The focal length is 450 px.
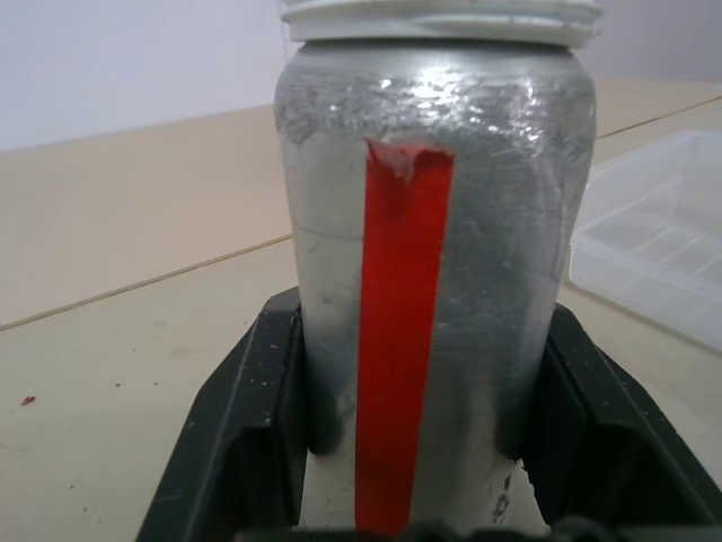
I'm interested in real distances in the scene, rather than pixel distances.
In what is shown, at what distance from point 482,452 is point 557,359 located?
1.8 centimetres

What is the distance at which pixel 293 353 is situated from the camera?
0.068m

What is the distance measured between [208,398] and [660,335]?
0.176 meters

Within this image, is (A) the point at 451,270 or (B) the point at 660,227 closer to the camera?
(A) the point at 451,270

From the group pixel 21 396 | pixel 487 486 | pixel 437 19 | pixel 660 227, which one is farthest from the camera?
pixel 660 227

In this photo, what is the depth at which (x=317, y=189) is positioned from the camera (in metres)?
0.060

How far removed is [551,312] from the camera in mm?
66

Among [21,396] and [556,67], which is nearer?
[556,67]

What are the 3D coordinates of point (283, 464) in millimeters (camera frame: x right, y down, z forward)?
(-11, 26, 61)

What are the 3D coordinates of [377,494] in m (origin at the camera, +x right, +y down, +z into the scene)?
(0.003, 0.035, 0.071)

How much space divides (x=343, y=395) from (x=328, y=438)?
0.011 metres

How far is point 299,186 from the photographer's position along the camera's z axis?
0.062 m

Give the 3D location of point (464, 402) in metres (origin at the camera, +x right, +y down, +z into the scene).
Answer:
(0.015, 0.018, 0.063)

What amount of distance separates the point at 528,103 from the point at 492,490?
6.2cm

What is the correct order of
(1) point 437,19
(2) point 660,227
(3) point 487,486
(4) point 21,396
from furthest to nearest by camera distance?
(2) point 660,227 > (4) point 21,396 > (3) point 487,486 > (1) point 437,19

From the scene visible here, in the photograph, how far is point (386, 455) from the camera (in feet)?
0.221

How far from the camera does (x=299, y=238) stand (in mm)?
65

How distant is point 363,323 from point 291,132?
2.8 cm

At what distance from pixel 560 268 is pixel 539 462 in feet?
0.103

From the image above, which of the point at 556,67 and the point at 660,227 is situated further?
the point at 660,227

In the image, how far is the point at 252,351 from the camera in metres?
0.068

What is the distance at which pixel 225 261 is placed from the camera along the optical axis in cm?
24.8

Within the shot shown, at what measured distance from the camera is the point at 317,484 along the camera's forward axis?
8.1 centimetres
